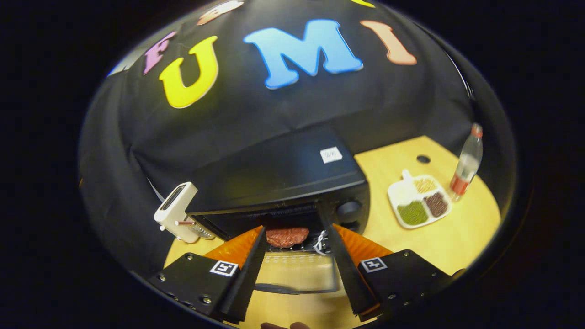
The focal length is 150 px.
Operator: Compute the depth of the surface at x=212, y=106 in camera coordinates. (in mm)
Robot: approximately 402 millimetres
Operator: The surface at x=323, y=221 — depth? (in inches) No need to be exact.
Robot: approximately 8 inches
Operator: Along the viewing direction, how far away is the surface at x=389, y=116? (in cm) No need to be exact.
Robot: approximately 40 centimetres
